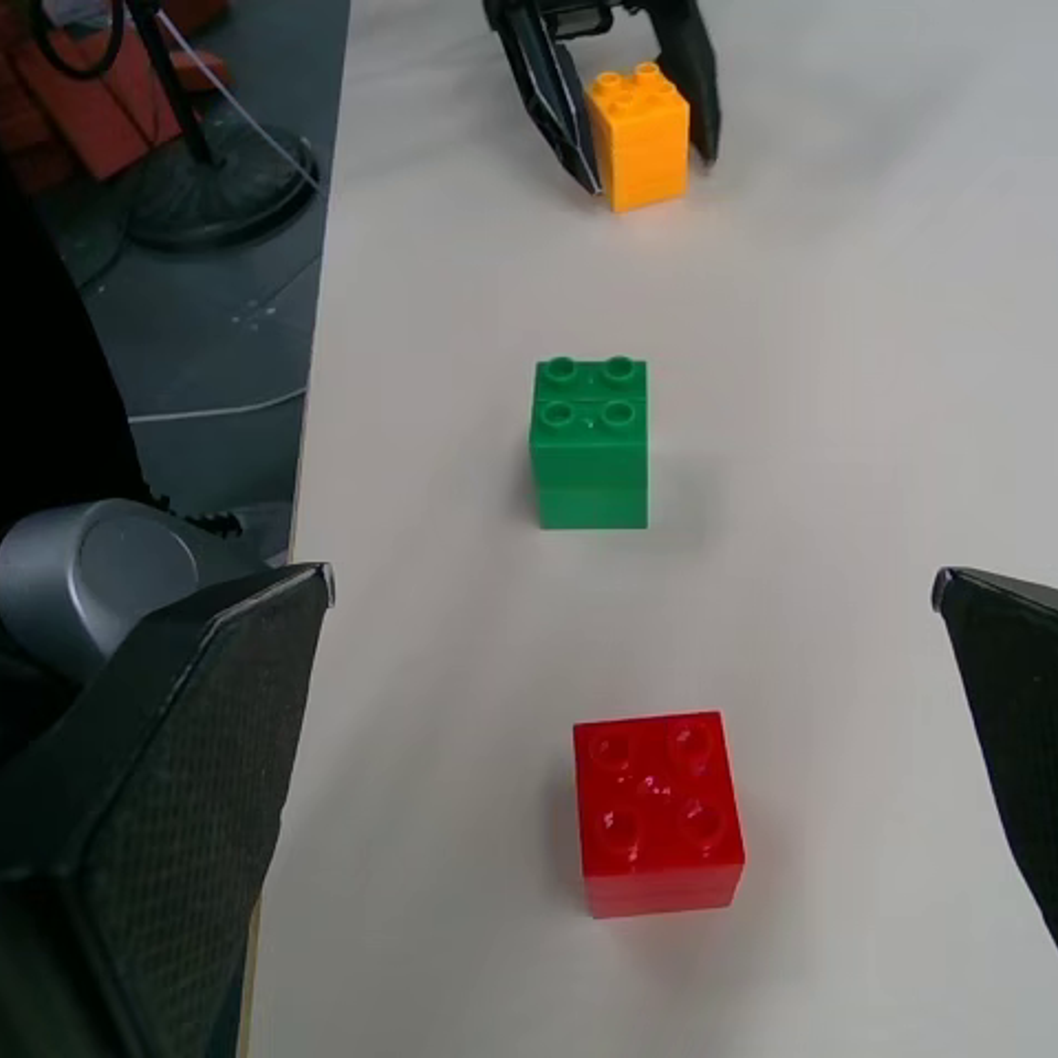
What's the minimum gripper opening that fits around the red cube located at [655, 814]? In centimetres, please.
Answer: 3.1 cm.
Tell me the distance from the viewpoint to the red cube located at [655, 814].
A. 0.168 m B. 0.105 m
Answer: A
